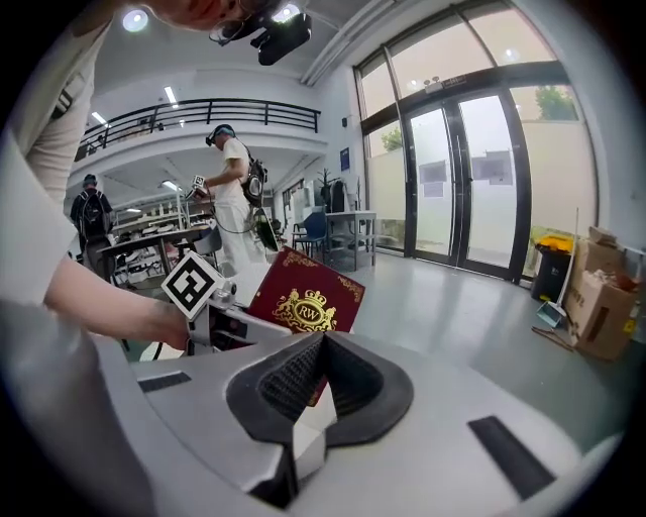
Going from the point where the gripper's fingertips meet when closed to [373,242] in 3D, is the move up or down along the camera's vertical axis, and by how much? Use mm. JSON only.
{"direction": "up", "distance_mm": 268}

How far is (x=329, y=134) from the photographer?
3.15m

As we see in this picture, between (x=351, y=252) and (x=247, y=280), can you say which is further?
(x=351, y=252)

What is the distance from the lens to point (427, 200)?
79.72 inches

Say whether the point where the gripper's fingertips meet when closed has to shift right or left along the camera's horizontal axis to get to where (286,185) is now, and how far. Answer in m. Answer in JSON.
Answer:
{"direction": "left", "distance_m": 1.379}

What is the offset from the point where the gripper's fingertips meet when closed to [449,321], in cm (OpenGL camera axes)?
(93.0, -41.9, -79.3)

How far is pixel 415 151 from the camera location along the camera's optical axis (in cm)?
195.2

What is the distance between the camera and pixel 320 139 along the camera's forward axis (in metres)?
3.17

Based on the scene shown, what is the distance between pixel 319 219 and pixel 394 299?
1.69 meters

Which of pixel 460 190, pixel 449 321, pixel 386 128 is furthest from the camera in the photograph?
pixel 386 128

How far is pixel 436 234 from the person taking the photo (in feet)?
6.63

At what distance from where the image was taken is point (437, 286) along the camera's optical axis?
143.3 cm

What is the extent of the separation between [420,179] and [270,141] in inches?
120.13

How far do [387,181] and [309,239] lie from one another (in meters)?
1.88

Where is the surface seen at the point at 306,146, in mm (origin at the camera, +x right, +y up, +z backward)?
(-439, 2630, -3151)

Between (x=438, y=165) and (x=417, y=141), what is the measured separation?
551 mm

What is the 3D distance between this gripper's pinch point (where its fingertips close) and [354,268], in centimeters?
199.2

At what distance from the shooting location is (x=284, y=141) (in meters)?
2.88

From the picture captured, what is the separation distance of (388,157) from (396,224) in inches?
50.97

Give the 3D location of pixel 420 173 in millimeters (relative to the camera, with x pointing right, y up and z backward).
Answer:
(1500, 1332, -1998)

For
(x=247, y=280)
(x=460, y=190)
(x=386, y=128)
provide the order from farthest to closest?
(x=386, y=128)
(x=460, y=190)
(x=247, y=280)

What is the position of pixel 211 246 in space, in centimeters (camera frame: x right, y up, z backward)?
(-94.8, 9.2, -110.9)

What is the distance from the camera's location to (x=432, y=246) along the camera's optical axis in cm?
211.4

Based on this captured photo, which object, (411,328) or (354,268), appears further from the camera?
(354,268)

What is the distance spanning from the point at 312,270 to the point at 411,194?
8.664 ft

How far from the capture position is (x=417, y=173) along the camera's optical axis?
204.1cm
